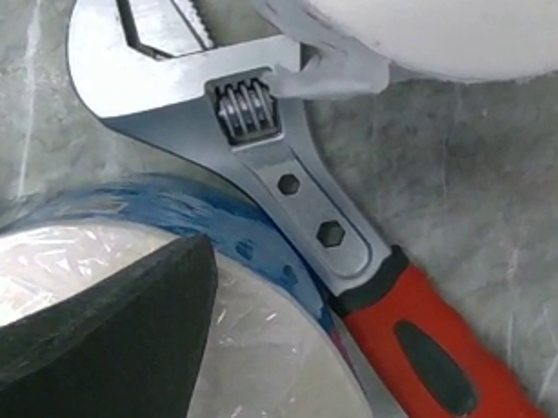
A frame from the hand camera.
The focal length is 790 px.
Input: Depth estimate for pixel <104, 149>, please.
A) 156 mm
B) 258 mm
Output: B) 258 mm
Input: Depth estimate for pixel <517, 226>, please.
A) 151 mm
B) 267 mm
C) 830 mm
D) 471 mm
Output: B) 267 mm
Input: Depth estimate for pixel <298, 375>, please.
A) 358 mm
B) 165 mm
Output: B) 165 mm
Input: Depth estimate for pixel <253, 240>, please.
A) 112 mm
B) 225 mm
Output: B) 225 mm
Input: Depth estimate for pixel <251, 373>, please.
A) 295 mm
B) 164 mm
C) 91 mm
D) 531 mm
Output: B) 164 mm
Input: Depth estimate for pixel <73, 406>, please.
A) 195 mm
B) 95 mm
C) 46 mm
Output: B) 95 mm
